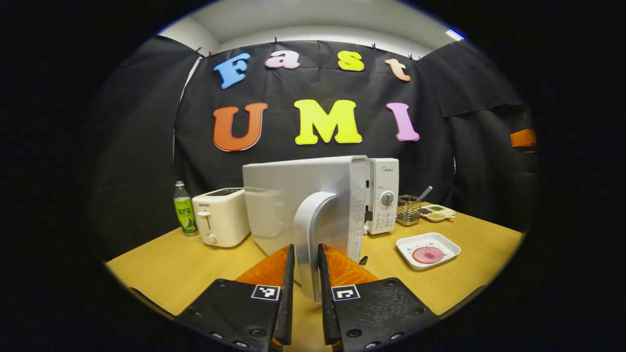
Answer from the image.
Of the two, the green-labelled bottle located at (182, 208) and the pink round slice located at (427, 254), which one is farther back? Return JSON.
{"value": "green-labelled bottle"}
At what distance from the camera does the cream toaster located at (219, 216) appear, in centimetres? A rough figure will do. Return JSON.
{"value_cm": 32}
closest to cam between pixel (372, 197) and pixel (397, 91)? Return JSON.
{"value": "pixel (372, 197)"}
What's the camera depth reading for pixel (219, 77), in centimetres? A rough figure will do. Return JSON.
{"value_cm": 64}
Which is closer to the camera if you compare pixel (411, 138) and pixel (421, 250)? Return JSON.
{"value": "pixel (421, 250)"}
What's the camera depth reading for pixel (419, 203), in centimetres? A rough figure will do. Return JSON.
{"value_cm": 44}
